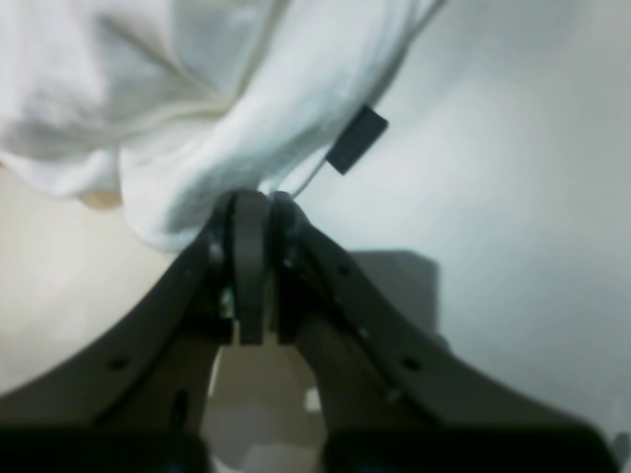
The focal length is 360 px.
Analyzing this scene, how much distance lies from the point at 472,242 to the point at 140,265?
118 millimetres

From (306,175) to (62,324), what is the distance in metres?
0.113

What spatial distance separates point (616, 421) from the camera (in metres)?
0.122

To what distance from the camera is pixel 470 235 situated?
0.125m

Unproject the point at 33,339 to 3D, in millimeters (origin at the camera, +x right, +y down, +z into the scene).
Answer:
(-116, 42, 137)

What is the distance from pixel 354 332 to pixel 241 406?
0.090 m

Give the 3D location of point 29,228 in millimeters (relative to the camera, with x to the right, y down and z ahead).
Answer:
(-116, -3, 135)

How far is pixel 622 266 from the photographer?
120mm

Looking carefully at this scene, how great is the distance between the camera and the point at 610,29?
0.116 m

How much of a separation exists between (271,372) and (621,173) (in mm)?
130

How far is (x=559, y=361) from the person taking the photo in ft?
0.404

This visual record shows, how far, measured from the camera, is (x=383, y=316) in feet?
0.234

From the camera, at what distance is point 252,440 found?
135mm

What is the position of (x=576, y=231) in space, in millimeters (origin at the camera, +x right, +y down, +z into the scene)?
(82, -2, 120)

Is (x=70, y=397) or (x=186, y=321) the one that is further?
(x=186, y=321)

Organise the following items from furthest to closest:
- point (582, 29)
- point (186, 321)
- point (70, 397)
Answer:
1. point (582, 29)
2. point (186, 321)
3. point (70, 397)

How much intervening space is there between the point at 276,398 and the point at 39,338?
3.92 inches

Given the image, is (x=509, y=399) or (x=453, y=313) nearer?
(x=509, y=399)

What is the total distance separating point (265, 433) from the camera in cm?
13.4

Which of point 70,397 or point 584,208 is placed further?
point 584,208

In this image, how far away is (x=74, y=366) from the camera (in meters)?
0.055

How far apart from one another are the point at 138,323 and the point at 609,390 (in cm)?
14.2

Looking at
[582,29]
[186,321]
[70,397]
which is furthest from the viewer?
[582,29]
